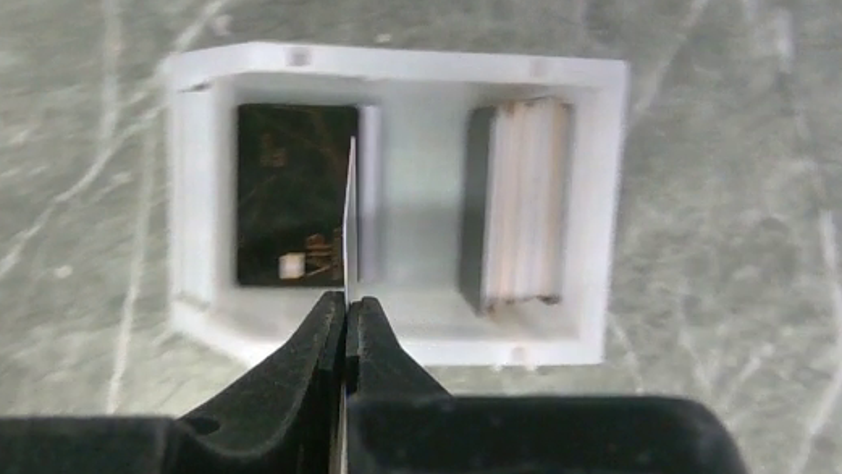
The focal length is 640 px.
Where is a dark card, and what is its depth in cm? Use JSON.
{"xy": [293, 148], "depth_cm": 29.6}
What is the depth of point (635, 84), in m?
0.321
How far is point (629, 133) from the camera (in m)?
0.324
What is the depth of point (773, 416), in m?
0.356
